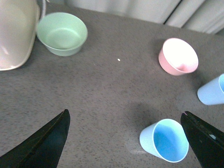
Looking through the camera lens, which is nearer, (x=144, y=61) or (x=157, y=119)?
(x=157, y=119)

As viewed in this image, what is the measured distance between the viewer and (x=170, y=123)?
0.277 metres

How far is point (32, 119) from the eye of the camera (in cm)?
28.9

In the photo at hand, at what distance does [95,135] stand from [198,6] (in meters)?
0.518

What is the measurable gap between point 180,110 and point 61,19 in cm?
40.5

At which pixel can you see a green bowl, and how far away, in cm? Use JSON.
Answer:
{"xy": [62, 33], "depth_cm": 38.3}

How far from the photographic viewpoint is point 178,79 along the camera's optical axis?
0.426 m

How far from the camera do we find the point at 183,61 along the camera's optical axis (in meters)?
0.438

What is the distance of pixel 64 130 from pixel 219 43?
673 millimetres

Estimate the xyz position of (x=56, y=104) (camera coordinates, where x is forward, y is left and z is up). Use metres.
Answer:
(0.313, 0.125, -0.042)

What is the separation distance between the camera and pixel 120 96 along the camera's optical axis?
0.359 metres

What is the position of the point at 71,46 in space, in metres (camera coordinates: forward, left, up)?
(0.378, 0.110, 0.108)

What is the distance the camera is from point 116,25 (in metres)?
0.459

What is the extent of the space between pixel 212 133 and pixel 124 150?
26.4cm

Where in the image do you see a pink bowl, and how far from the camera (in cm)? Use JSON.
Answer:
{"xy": [178, 56], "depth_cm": 44.4}

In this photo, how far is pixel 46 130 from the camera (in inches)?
2.99

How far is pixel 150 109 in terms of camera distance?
36.4 centimetres

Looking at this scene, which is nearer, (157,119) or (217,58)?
(157,119)

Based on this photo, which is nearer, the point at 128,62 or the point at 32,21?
the point at 32,21
